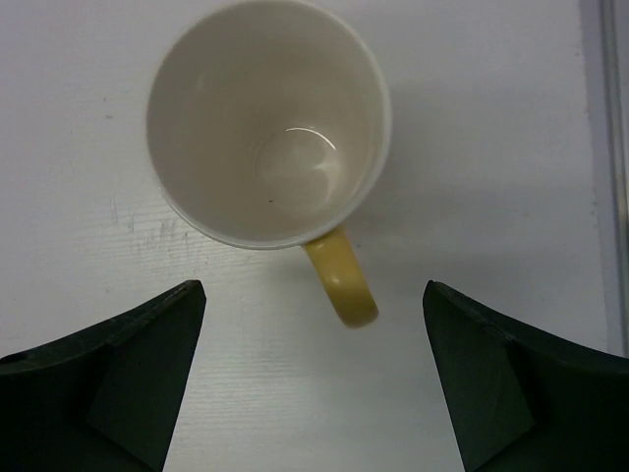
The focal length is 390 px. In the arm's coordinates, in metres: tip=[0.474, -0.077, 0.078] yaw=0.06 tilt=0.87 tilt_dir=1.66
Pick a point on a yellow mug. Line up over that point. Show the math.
Yellow mug: pixel (267, 123)
Where the gripper would land: (317, 273)
Offset right in the image ≈ -0.024 m
Offset up in the image ≈ 0.078 m
Image right, in the arm's axes = (cos(yaw), sin(yaw)) = (cos(0.06), sin(0.06)) = (0.998, 0.060)
Image up, in the arm's axes = (-sin(yaw), cos(yaw)) = (-0.060, 0.998)
Move = offset right × image right + offset up × image up = -0.024 × (0.998, 0.060) + 0.078 × (-0.060, 0.998) = (-0.029, 0.076) m
Goal = tip + move = (0.474, -0.077) + (-0.029, 0.076) = (0.445, -0.001) m
Distance to move = √((-0.029)² + 0.076²) = 0.081 m
Lined up to begin with (within 0.02 m)? 0.081 ≥ 0.02, so no
